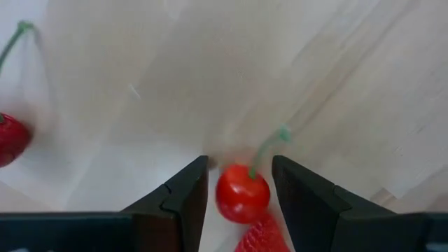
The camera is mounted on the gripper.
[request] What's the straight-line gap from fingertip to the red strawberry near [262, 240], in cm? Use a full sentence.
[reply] Distance from the claw tips to the red strawberry near [262, 240] is estimated at 4.2 cm.
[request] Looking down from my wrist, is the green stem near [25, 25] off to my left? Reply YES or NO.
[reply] YES.
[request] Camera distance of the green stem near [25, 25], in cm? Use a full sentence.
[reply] Measured from the camera, the green stem near [25, 25] is 8.4 cm away.
